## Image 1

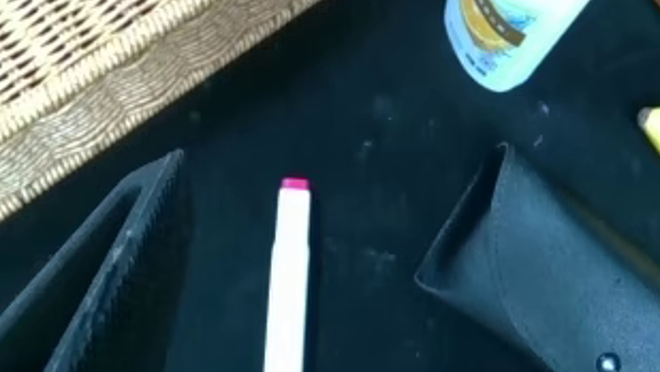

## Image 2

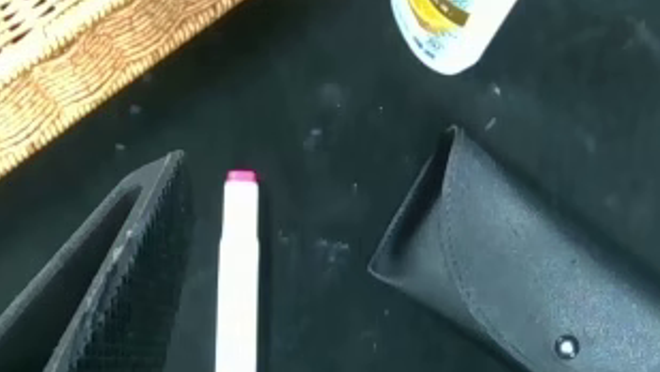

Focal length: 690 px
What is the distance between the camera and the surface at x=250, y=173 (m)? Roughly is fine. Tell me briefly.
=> Close to 0.30 metres.
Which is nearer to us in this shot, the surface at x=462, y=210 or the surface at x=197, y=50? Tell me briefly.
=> Looks like the surface at x=462, y=210.
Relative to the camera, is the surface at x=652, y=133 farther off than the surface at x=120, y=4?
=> yes
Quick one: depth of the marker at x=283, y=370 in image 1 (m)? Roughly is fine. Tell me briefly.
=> Approximately 0.29 metres.
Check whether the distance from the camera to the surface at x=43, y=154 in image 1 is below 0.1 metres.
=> no
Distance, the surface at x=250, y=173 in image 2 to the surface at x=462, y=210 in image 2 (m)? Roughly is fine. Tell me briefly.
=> Best guess: 0.09 metres.
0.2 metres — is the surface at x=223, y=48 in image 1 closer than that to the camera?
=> no
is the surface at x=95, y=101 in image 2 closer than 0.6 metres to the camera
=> yes
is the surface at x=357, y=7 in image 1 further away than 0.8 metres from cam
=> no
